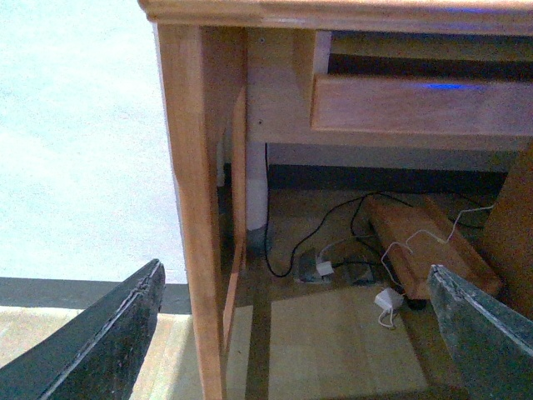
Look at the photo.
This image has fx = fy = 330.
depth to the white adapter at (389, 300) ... 95.9 centimetres.
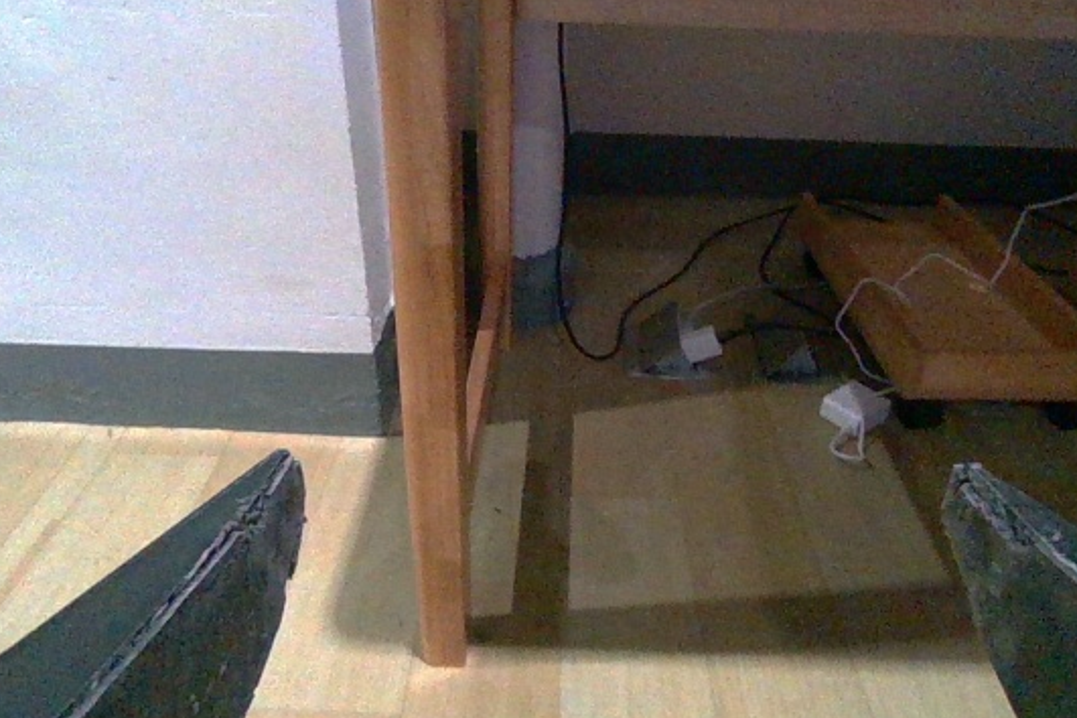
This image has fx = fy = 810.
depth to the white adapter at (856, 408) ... 91.8 centimetres.
